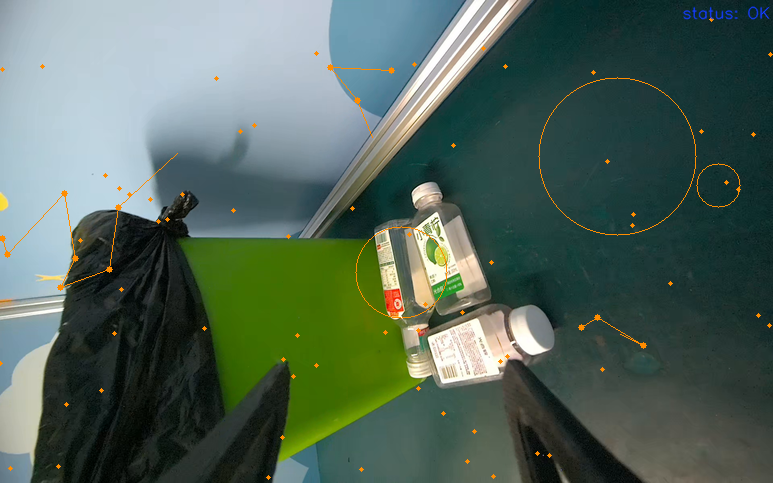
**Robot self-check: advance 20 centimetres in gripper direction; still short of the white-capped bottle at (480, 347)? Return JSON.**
{"answer": false}

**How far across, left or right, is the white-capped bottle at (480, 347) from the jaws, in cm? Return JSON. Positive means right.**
{"right_cm": 9.9}

